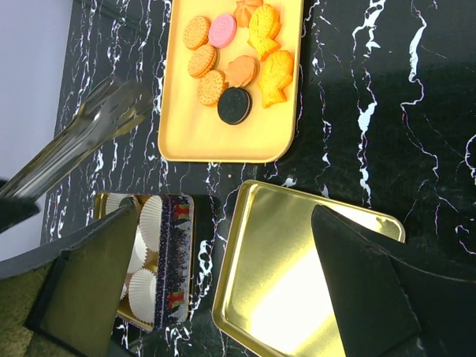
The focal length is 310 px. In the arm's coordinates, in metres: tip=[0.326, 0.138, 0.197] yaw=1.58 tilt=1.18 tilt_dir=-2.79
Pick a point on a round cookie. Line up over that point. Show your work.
Round cookie: at (203, 59)
Where the gripper would land: (350, 219)
Gap right in the image ~ -0.166 m
Gap up in the image ~ 0.216 m
Image right, in the arm's axes = (cos(yaw), sin(yaw)) = (cos(1.58), sin(1.58)) = (-0.009, 1.000)
Image up, in the arm's axes = (-sin(yaw), cos(yaw)) = (-1.000, -0.009)
Move = gap right * image right + gap up * image up = -0.166 * (-0.009, 1.000) + 0.216 * (-1.000, -0.009) = (-0.215, -0.168) m
Target = tip + move = (0.326, 0.138) + (-0.215, -0.168) = (0.111, -0.030) m
Distance to move = sqrt((-0.215)**2 + (-0.168)**2) = 0.273 m
Already lined up (within 0.02 m)? 0.273 >= 0.02, so no
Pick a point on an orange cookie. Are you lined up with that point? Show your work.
Orange cookie: at (196, 30)
Where the gripper would land: (350, 219)
Gap right in the image ~ -0.181 m
Gap up in the image ~ 0.267 m
Image right, in the arm's axes = (cos(yaw), sin(yaw)) = (cos(1.58), sin(1.58)) = (-0.009, 1.000)
Image up, in the arm's axes = (-sin(yaw), cos(yaw)) = (-1.000, -0.009)
Move = gap right * image right + gap up * image up = -0.181 * (-0.009, 1.000) + 0.267 * (-1.000, -0.009) = (-0.265, -0.183) m
Target = tip + move = (0.326, 0.138) + (-0.265, -0.183) = (0.061, -0.045) m
Distance to move = sqrt((-0.265)**2 + (-0.183)**2) = 0.322 m
Lined up (within 0.02 m)? 0.322 >= 0.02, so no
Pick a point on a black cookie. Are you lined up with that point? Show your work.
Black cookie: at (235, 102)
Where the gripper would land: (350, 219)
Gap right in the image ~ -0.120 m
Gap up in the image ~ 0.143 m
Image right, in the arm's axes = (cos(yaw), sin(yaw)) = (cos(1.58), sin(1.58)) = (-0.009, 1.000)
Image up, in the arm's axes = (-sin(yaw), cos(yaw)) = (-1.000, -0.009)
Move = gap right * image right + gap up * image up = -0.120 * (-0.009, 1.000) + 0.143 * (-1.000, -0.009) = (-0.142, -0.121) m
Target = tip + move = (0.326, 0.138) + (-0.142, -0.121) = (0.184, 0.017) m
Distance to move = sqrt((-0.142)**2 + (-0.121)**2) = 0.187 m
Lined up (within 0.02 m)? 0.187 >= 0.02, so no
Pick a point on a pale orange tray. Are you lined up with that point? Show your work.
Pale orange tray: at (193, 132)
Where the gripper would land: (350, 219)
Gap right in the image ~ -0.202 m
Gap up in the image ~ 0.125 m
Image right, in the arm's axes = (cos(yaw), sin(yaw)) = (cos(1.58), sin(1.58)) = (-0.009, 1.000)
Image up, in the arm's axes = (-sin(yaw), cos(yaw)) = (-1.000, -0.009)
Move = gap right * image right + gap up * image up = -0.202 * (-0.009, 1.000) + 0.125 * (-1.000, -0.009) = (-0.123, -0.203) m
Target = tip + move = (0.326, 0.138) + (-0.123, -0.203) = (0.203, -0.065) m
Distance to move = sqrt((-0.123)**2 + (-0.203)**2) = 0.237 m
Lined up (within 0.02 m)? 0.237 >= 0.02, so no
